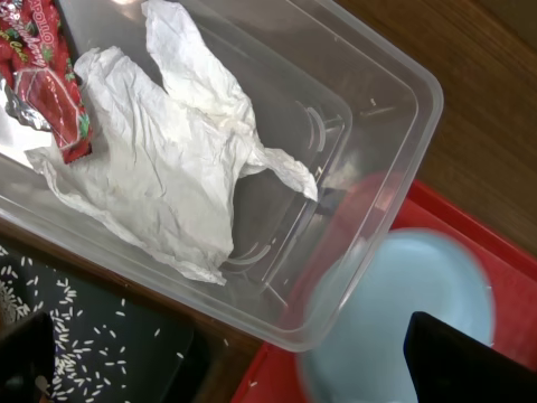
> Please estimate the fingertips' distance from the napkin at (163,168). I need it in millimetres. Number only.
195
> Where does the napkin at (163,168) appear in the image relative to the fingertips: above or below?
above
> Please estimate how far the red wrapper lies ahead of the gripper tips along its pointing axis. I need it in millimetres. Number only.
197
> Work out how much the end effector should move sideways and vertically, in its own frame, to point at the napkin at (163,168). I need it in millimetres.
left: 51 / down: 25
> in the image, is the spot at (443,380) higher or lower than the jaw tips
lower
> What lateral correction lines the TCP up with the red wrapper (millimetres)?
left: 133
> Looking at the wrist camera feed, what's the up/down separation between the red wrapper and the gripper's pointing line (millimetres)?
up: 46
